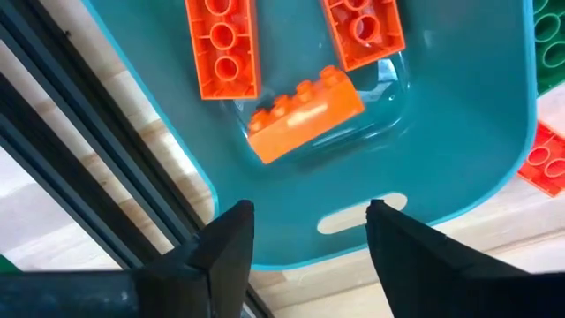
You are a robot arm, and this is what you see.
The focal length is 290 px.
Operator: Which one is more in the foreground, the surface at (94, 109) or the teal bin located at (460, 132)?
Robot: The teal bin located at (460, 132).
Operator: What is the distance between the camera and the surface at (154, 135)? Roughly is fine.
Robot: Approx. 200 millimetres.
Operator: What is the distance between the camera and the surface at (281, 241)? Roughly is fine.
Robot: Approx. 147 millimetres.
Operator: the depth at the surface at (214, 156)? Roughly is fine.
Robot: Approx. 164 millimetres.
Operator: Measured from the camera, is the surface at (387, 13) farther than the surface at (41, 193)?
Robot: No.
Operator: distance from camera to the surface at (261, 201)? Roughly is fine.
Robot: Approx. 172 millimetres.
